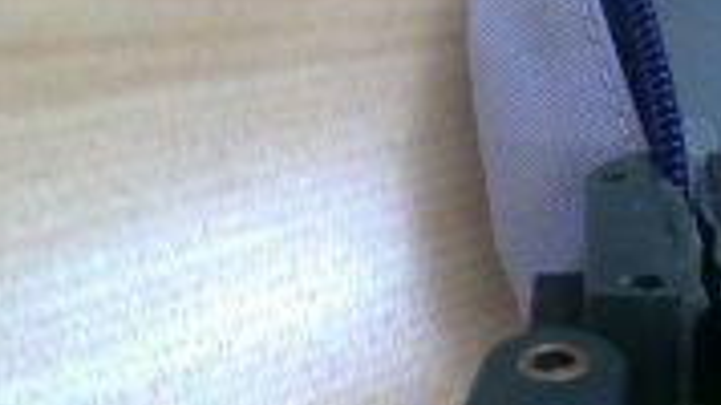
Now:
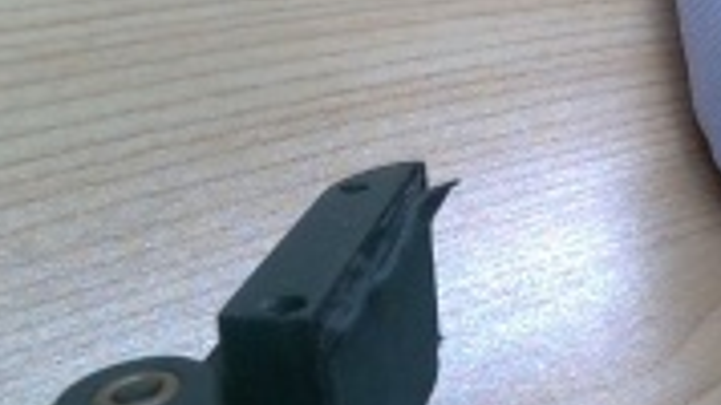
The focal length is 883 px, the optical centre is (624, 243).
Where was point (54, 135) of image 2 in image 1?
out of view
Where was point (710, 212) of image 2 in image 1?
hidden
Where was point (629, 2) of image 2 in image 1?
[423, 144]
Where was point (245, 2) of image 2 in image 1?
out of view
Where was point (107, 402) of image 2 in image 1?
on the gripper
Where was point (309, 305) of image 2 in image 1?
on the gripper
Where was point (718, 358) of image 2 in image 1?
out of view
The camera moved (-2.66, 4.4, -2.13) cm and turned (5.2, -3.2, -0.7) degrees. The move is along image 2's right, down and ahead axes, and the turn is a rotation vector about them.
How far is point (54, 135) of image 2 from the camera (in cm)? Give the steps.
In image 1: out of view, so can't triangulate
Estimated depth ≈ 12.0 cm
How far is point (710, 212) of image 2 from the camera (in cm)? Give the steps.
In image 1: hidden, so can't triangulate
Estimated depth ≈ 15.8 cm
